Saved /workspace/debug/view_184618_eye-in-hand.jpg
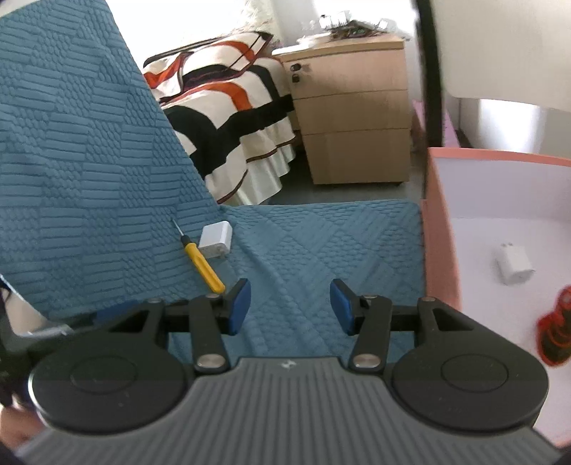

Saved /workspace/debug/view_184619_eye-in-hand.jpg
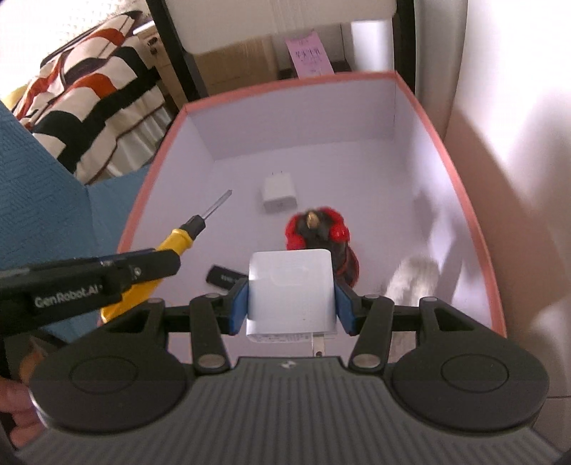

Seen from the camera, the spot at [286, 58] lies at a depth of 109.6 centimetres.
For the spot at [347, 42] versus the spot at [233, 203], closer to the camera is the spot at [233, 203].
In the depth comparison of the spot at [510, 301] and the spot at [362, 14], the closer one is the spot at [510, 301].
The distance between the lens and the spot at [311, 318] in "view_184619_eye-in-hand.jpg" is 12.0 centimetres.
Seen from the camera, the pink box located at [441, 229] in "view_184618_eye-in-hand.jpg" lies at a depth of 23.8 centimetres.
